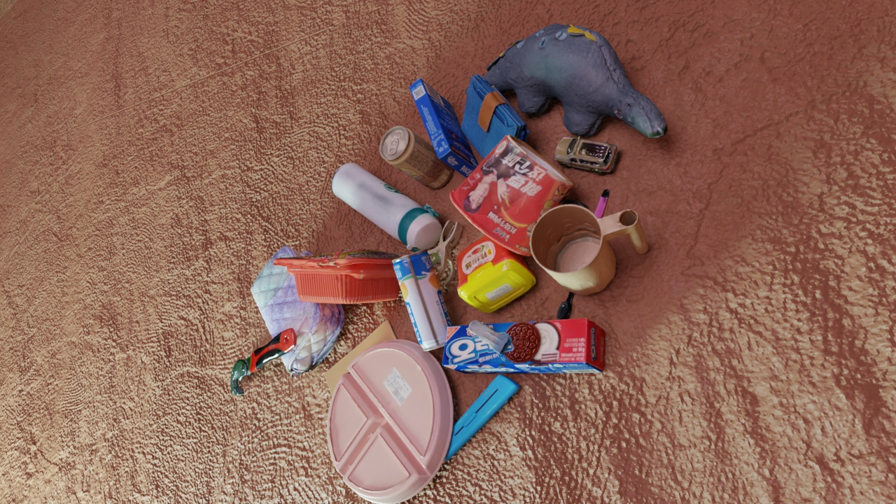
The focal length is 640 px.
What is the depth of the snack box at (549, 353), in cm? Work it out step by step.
Endpoints: (444, 345), (605, 345)
Real size ≈ 20.4 cm
Apparent size = 605 − 444 = 161 px
Distance = focal length × real size / apparent size = 640 × 20.4 / 161 = 81.1 cm
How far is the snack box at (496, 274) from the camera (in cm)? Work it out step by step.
Endpoints: (459, 296), (522, 256)
Real size ≈ 10.1 cm
Apparent size = √((522 − 459)² + (296 − 256)²) = 75 px
Distance = focal length × real size / apparent size = 640 × 10.1 / 75 = 86.2 cm
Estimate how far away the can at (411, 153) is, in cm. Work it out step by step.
Endpoints: (383, 135), (448, 182)
Real size ≈ 12.2 cm
Apparent size = √((448 − 383)² + (182 − 135)²) = 80 px
Distance = focal length × real size / apparent size = 640 × 12.2 / 80 = 97.6 cm
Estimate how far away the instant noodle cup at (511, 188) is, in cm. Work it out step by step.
Endpoints: (450, 191), (530, 254)
Real size ≈ 13.1 cm
Apparent size = √((530 − 450)² + (254 − 191)²) = 102 px
Distance = focal length × real size / apparent size = 640 × 13.1 / 102 = 82.2 cm
